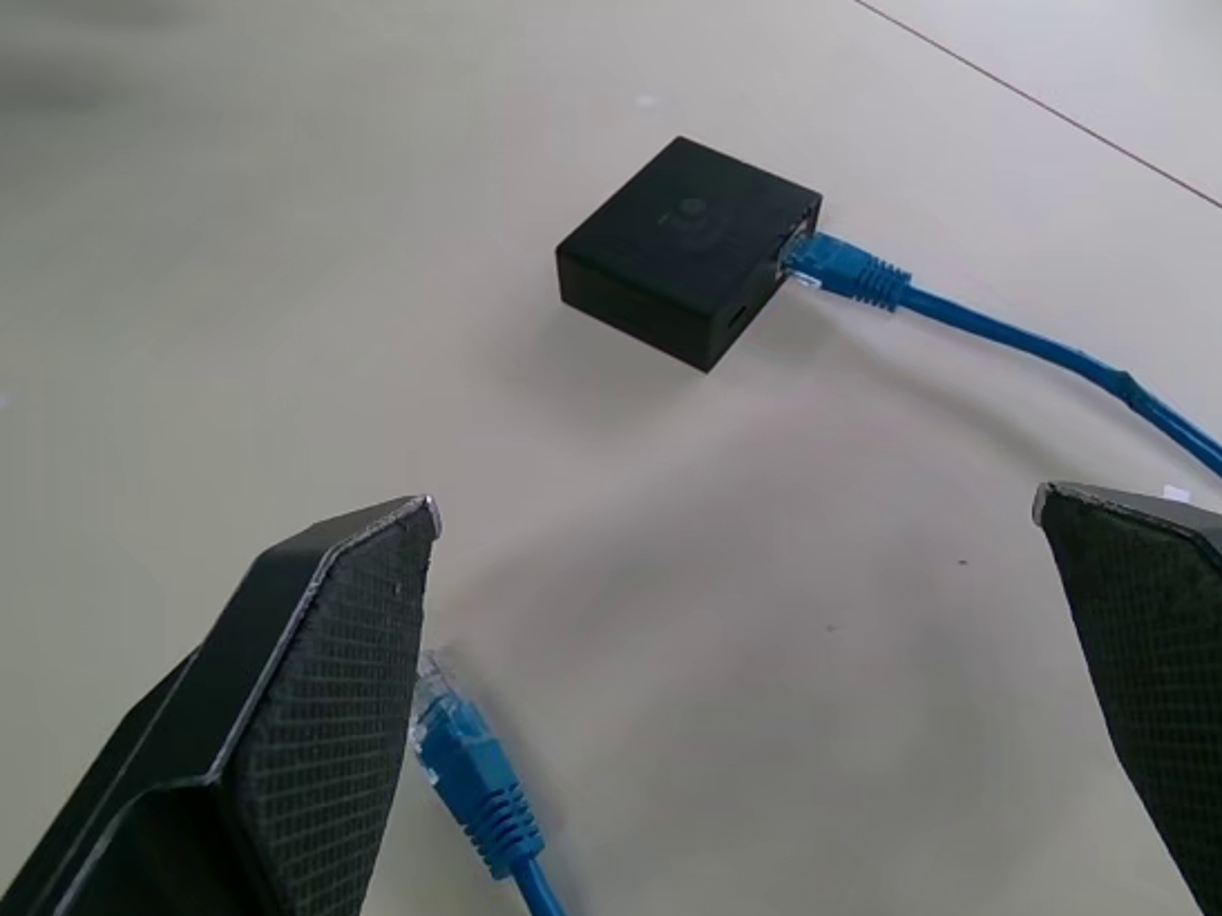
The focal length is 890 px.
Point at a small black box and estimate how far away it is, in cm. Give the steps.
Position in the image: (673, 262)
Edge pixels: (603, 204), (775, 289)
Apparent size = sqrt((775 - 603)^2 + (289 - 204)^2) = 192 px
Real size: about 4.7 cm
Distance from the camera = focal length * real size / apparent size = 890 * 4.7 / 192 = 21.8 cm
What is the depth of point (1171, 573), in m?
0.08
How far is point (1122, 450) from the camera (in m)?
0.20
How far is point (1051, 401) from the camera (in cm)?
20.3
